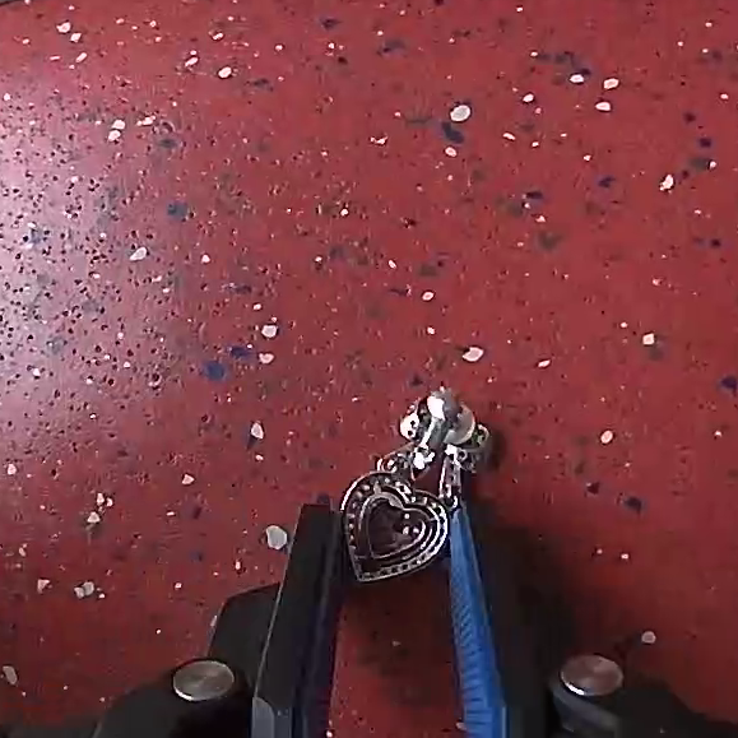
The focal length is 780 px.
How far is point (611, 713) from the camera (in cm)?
7.3
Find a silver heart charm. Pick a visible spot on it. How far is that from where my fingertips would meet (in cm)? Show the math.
Where the fingertips would meet: at (398, 549), depth ≈ 12.9 cm
Silver heart charm: at (399, 524), depth ≈ 12.8 cm
Ahead = object depth - fingertip depth = 12.8 - 12.9 = -0.1 cm
Right of the fingertips ≈ 0.0 cm
Down from the fingertips ≈ -0.5 cm
Total distance = sqrt(ahead^2 + right^2 + down^2) = sqrt((-0.1)^2 + 0.0^2 + (-0.5)^2) = 0.5 cm
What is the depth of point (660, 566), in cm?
12.5
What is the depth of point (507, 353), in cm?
13.6
